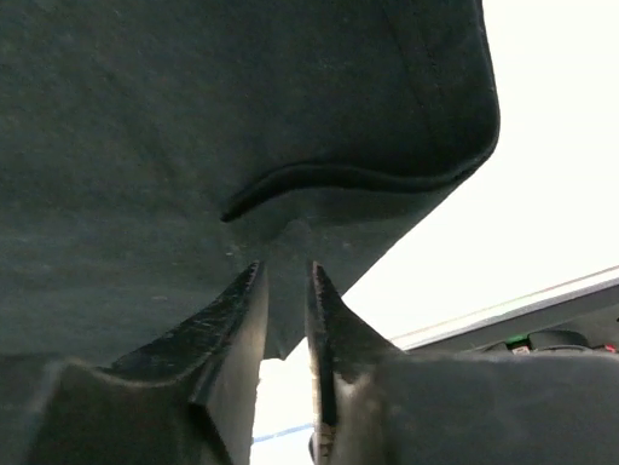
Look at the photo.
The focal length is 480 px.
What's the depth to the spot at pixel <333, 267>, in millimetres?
About 185 millimetres.

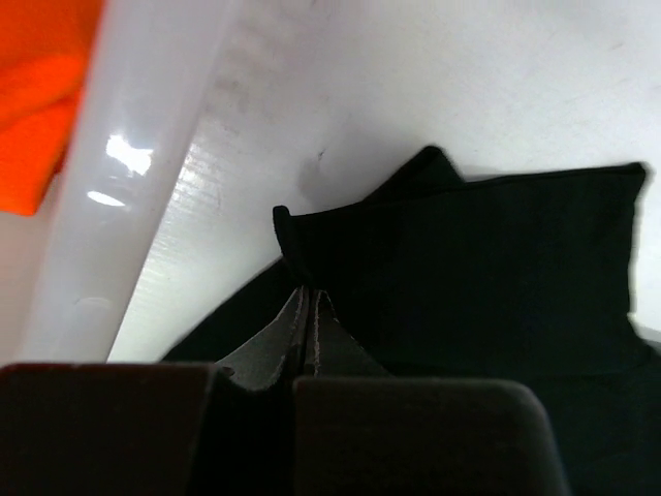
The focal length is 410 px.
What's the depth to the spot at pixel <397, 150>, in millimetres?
About 172 millimetres.

